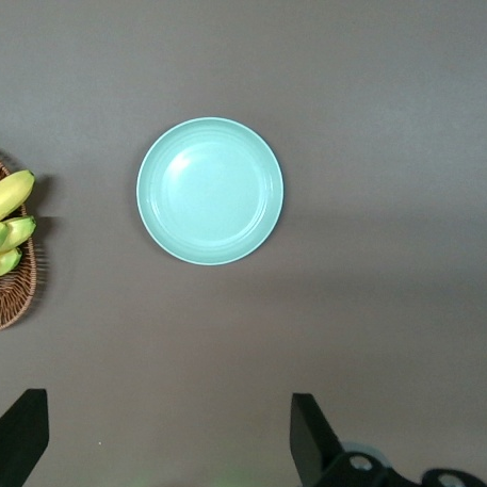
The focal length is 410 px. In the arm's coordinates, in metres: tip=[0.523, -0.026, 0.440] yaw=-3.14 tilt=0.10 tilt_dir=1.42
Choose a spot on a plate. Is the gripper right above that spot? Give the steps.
Plate: pixel (210, 191)
Spot straight below the gripper: (193, 248)
Gap right in the image ≈ 0.025 m
Gap up in the image ≈ 0.079 m
Image right, in the arm's axes = (cos(yaw), sin(yaw)) = (cos(-3.14), sin(-3.14)) = (-1.000, -0.002)
Image up, in the arm's axes = (-sin(yaw), cos(yaw)) = (0.002, -1.000)
Move = gap right × image right + gap up × image up = 0.025 × (-1.000, -0.002) + 0.079 × (0.002, -1.000) = (-0.025, -0.079) m
Target = tip + move = (0.523, -0.026) + (-0.025, -0.079) = (0.498, -0.105) m
Distance to move = √((-0.025)² + (-0.079)²) = 0.083 m
Lined up (within 0.02 m)? 0.083 ≥ 0.02, so no
